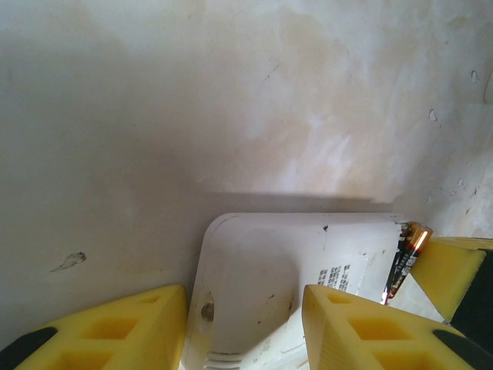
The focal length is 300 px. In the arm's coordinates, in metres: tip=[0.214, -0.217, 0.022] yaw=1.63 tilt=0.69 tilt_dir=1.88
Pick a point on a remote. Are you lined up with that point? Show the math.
Remote: at (262, 255)
Where the gripper would land, going straight down: (244, 298)
Gap right in the image ≈ 0.001 m
Gap up in the image ≈ 0.018 m
Image right, in the arm's axes = (cos(yaw), sin(yaw)) = (cos(1.63), sin(1.63)) = (-0.059, 0.998)
Image up, in the arm's axes = (-sin(yaw), cos(yaw)) = (-0.998, -0.059)
Move = gap right × image right + gap up × image up = 0.001 × (-0.059, 0.998) + 0.018 × (-0.998, -0.059) = (-0.018, 0.000) m
Target = tip + move = (0.214, -0.217) + (-0.018, 0.000) = (0.196, -0.217) m
Distance to move = √((-0.018)² + 0.000²) = 0.018 m
Lined up (within 0.02 m)? 0.018 < 0.02, so yes
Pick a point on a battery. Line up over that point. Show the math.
Battery: at (406, 258)
Where the gripper would land, going straight down: (244, 298)
Gap right in the image ≈ 0.090 m
Gap up in the image ≈ -0.013 m (measured in the arm's xy plane; from this camera angle, the point appears above the landing spot)
Image right, in the arm's axes = (cos(yaw), sin(yaw)) = (cos(1.63), sin(1.63)) = (-0.059, 0.998)
Image up, in the arm's axes = (-sin(yaw), cos(yaw)) = (-0.998, -0.059)
Move = gap right × image right + gap up × image up = 0.090 × (-0.059, 0.998) + (-0.013) × (-0.998, -0.059) = (0.008, 0.091) m
Target = tip + move = (0.214, -0.217) + (0.008, 0.091) = (0.222, -0.126) m
Distance to move = √(0.008² + 0.091²) = 0.091 m
Lined up before moving (within 0.02 m)? 0.091 ≥ 0.02, so no
